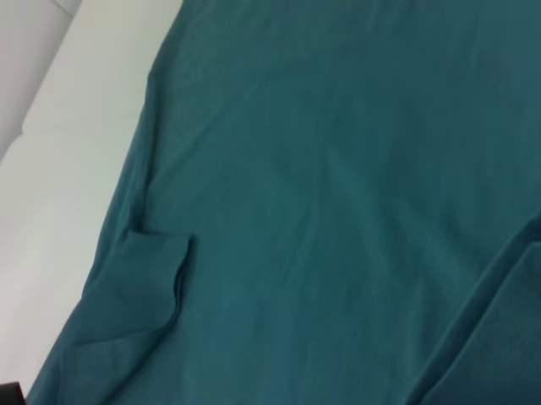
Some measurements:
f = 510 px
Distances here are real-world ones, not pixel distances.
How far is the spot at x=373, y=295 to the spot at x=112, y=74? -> approx. 49 centimeters
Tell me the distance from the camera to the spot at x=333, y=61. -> approx. 42 centimeters
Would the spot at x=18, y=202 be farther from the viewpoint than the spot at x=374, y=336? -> yes
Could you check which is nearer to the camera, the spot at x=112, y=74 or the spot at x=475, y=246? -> the spot at x=475, y=246
